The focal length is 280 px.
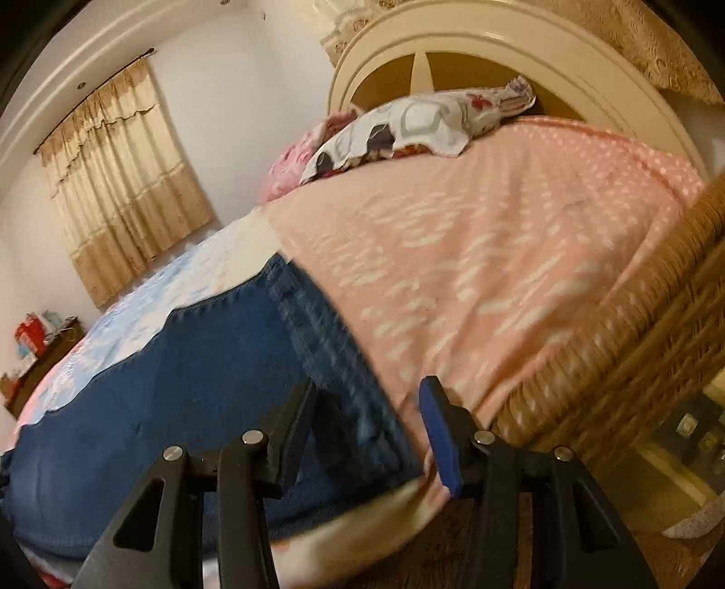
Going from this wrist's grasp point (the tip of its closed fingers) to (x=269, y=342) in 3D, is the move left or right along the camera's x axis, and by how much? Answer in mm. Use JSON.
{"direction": "left", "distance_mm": 52}

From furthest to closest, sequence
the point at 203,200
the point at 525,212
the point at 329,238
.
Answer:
the point at 203,200 > the point at 329,238 > the point at 525,212

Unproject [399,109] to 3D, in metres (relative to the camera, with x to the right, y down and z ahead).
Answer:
(0.062, -0.361, 0.398)

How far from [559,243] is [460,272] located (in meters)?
0.064

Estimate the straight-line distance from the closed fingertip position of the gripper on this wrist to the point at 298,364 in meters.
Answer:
0.035

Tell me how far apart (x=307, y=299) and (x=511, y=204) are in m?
0.161

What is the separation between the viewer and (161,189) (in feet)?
5.428

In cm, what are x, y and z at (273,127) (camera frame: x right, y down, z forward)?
(-77.7, -155.4, 187.5)

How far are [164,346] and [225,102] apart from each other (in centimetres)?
252.1

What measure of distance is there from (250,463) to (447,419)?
2.42 inches

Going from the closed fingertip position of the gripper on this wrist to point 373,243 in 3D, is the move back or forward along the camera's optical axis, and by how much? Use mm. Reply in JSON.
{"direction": "forward", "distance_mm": 62}

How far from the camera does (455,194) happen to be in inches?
8.39

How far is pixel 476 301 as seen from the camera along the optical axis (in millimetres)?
128

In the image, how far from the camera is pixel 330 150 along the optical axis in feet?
2.069

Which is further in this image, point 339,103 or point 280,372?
point 339,103

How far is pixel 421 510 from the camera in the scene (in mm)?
80

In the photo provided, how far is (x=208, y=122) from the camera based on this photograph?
1634 mm

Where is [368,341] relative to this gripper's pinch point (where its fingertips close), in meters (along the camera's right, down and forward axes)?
(0.001, -0.021, 0.009)

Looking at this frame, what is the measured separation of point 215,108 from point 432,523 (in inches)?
104.74

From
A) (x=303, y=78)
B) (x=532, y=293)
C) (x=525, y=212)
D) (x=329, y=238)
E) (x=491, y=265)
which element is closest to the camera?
(x=532, y=293)

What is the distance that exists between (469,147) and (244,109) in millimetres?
2322

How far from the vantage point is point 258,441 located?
0.070 metres

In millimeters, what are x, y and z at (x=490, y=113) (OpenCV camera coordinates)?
(220, -347, 358)

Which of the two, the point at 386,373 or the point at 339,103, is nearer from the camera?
the point at 386,373

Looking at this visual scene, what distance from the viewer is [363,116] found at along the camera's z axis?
0.509 metres

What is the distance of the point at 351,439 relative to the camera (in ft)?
0.332
